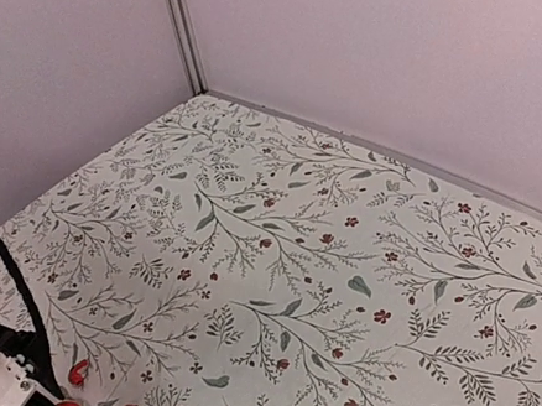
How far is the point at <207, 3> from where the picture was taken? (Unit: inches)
Around 29.7 in

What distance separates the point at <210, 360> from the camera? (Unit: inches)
Around 15.7 in

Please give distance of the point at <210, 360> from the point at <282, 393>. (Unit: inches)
Around 3.2 in

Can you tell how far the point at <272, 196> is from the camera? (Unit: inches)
Around 22.6 in

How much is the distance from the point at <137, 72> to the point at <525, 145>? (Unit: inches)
Around 28.7 in

